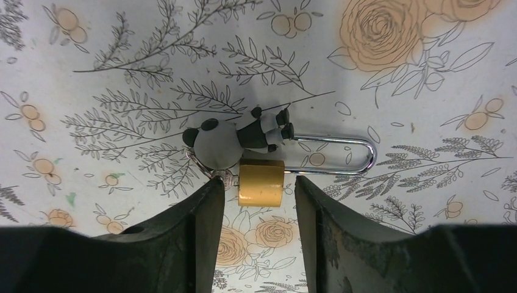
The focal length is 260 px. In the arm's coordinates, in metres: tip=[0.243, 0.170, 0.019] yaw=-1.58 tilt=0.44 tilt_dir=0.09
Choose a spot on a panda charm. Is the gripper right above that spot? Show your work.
Panda charm: at (218, 146)
Spot straight below the gripper: (259, 179)
Error right in the image ≈ -0.020 m
Error up in the image ≈ 0.023 m
Image right, in the arm's axes = (cos(yaw), sin(yaw)) = (cos(-1.58), sin(-1.58)) = (-0.009, -1.000)
Image up, in the arm's axes = (-sin(yaw), cos(yaw)) = (1.000, -0.009)
Move = error right * image right + error up * image up = -0.020 * (-0.009, -1.000) + 0.023 * (1.000, -0.009) = (0.023, 0.020) m
Goal = tip + move = (0.243, 0.170) + (0.023, 0.020) = (0.266, 0.190) m
Distance to move = sqrt(0.023^2 + 0.020^2) = 0.030 m
Lined up (within 0.02 m)? 0.030 >= 0.02, so no
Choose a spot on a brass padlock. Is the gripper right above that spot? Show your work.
Brass padlock: at (262, 182)
Spot straight below the gripper: (259, 179)
Error right in the image ≈ 0.002 m
Error up in the image ≈ -0.002 m
Image right, in the arm's axes = (cos(yaw), sin(yaw)) = (cos(-1.58), sin(-1.58)) = (-0.009, -1.000)
Image up, in the arm's axes = (-sin(yaw), cos(yaw)) = (1.000, -0.009)
Move = error right * image right + error up * image up = 0.002 * (-0.009, -1.000) + (-0.002) * (1.000, -0.009) = (-0.002, -0.002) m
Goal = tip + move = (0.243, 0.170) + (-0.002, -0.002) = (0.241, 0.168) m
Distance to move = sqrt((-0.002)^2 + (-0.002)^2) = 0.003 m
Lined up (within 0.02 m)? 0.003 < 0.02, so yes
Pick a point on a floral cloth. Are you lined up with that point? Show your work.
Floral cloth: at (397, 73)
Spot straight below the gripper: (259, 179)
Error right in the image ≈ 0.071 m
Error up in the image ≈ 0.057 m
Image right, in the arm's axes = (cos(yaw), sin(yaw)) = (cos(-1.58), sin(-1.58)) = (-0.009, -1.000)
Image up, in the arm's axes = (-sin(yaw), cos(yaw)) = (1.000, -0.009)
Move = error right * image right + error up * image up = 0.071 * (-0.009, -1.000) + 0.057 * (1.000, -0.009) = (0.056, -0.072) m
Goal = tip + move = (0.243, 0.170) + (0.056, -0.072) = (0.299, 0.098) m
Distance to move = sqrt(0.056^2 + (-0.072)^2) = 0.091 m
Lined up (within 0.02 m)? 0.091 >= 0.02, so no
